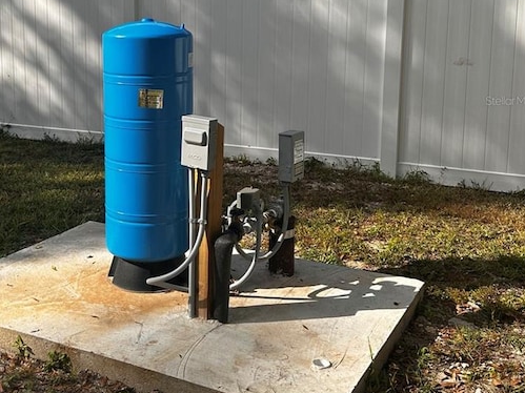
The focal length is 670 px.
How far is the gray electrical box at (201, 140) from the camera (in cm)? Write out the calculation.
Edge pixels: (200, 116), (195, 170)
Real size ≈ 24.1 cm
Size in the image = sqrt((200 - 195)^2 + (170 - 116)^2) = 54 px
Depth = focal length * real size / size in the image = 670 * 24.1 / 54 = 299.0 cm
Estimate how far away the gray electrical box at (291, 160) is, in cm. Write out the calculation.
Edge pixels: (292, 130), (290, 184)
Real size ≈ 27.1 cm
Size in the image = sqrt((292 - 290)^2 + (184 - 130)^2) = 54 px
Depth = focal length * real size / size in the image = 670 * 27.1 / 54 = 336.2 cm
